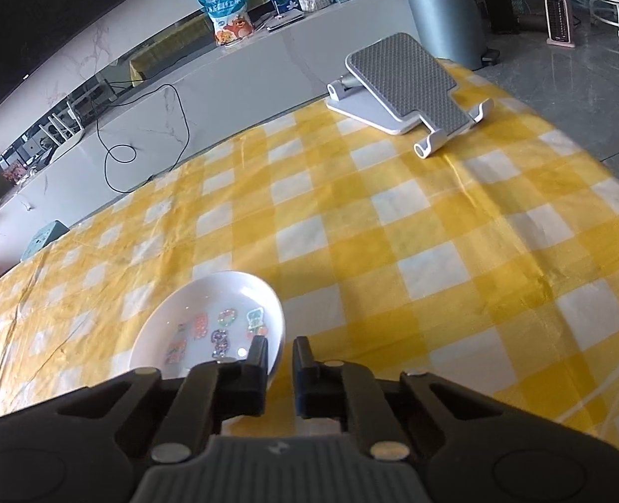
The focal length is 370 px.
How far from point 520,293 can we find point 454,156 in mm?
108

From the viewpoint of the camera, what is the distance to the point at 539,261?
0.151 metres

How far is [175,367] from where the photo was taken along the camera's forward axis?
18.5cm

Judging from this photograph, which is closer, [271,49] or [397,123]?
[397,123]

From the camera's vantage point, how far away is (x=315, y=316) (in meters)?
0.182

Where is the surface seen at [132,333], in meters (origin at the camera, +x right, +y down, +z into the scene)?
(-0.116, 0.054, 0.222)

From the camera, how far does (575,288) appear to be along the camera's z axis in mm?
135

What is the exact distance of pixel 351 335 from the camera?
16.6 centimetres

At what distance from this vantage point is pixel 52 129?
52.16 inches

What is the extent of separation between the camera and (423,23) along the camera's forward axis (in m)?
1.032

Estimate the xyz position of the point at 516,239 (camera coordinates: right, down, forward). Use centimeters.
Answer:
(10.2, -0.6, 16.3)

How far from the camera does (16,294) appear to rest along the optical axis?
1.145 feet

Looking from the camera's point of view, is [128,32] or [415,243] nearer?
[415,243]

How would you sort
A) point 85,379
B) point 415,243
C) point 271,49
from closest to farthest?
point 415,243, point 85,379, point 271,49

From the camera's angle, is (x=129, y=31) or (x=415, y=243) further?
(x=129, y=31)

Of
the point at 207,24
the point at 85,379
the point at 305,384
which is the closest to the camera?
the point at 305,384

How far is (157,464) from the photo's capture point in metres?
0.050

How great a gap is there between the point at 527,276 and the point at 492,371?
0.049 meters

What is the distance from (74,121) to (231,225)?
1522mm

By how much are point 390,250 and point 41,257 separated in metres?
0.419

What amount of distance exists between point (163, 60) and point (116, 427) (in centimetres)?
161.9

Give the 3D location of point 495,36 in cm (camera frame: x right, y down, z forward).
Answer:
(77.6, -87.1, 119.9)

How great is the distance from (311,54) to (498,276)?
124.1 cm
